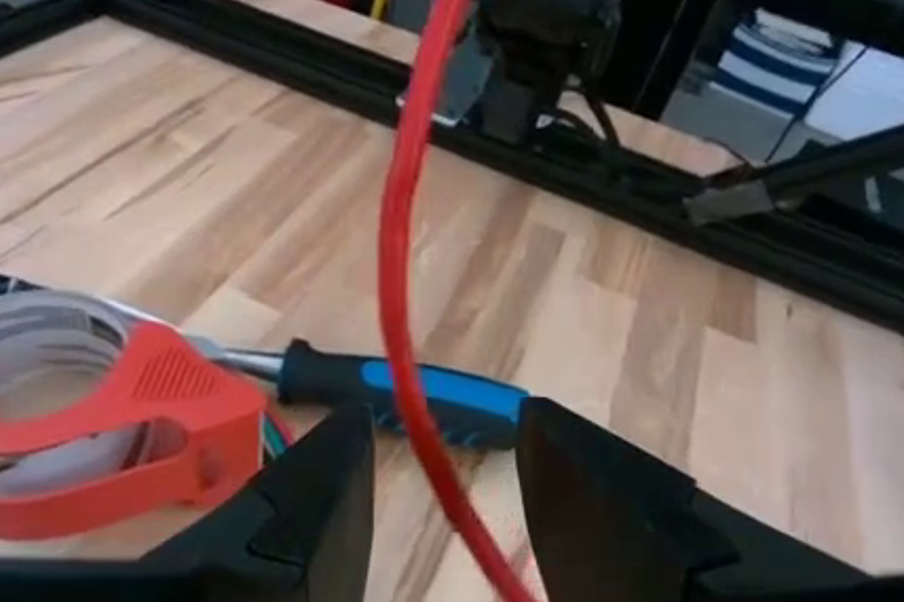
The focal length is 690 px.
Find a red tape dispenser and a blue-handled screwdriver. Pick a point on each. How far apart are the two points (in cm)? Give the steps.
Red tape dispenser: pixel (151, 444), depth ≈ 25.1 cm
Blue-handled screwdriver: pixel (324, 379), depth ≈ 31.5 cm
Difference across the image ≈ 6.2 cm
Depth difference = 31.5 - 25.1 = 6.4 cm
Total distance = √(difference across the image² + depth difference²) = √(6.2² + 6.4²) = 8.9 cm
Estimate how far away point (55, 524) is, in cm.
24.9
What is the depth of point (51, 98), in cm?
48.8
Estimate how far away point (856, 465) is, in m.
0.370
